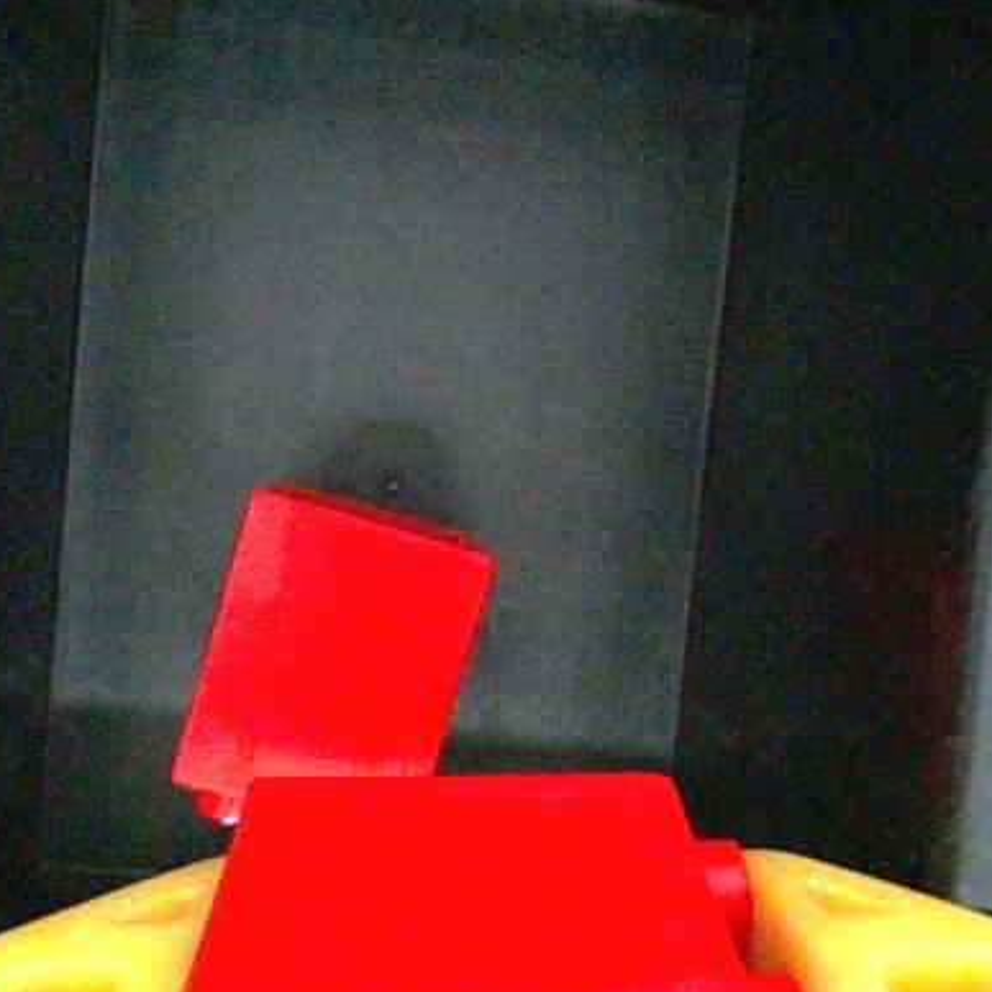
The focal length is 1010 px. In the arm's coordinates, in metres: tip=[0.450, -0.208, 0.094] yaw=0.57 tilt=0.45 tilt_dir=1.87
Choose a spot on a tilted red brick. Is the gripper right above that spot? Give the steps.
Tilted red brick: at (334, 636)
Where the gripper would land: (493, 914)
Gap right in the picture ≈ -0.016 m
Gap up in the picture ≈ 0.022 m
Picture right, in the arm's axes = (cos(yaw), sin(yaw)) = (cos(0.57), sin(0.57)) = (0.842, 0.540)
Picture up, in the arm's axes = (-sin(yaw), cos(yaw)) = (-0.540, 0.842)
Move = gap right × picture right + gap up × picture up = -0.016 × (0.842, 0.540) + 0.022 × (-0.540, 0.842) = (-0.025, 0.010) m
New position = tip + move = (0.450, -0.208) + (-0.025, 0.010) = (0.425, -0.198) m
Distance to move = √((-0.025)² + 0.010²) = 0.027 m
Lined up (within 0.02 m)? 0.027 ≥ 0.02, so no
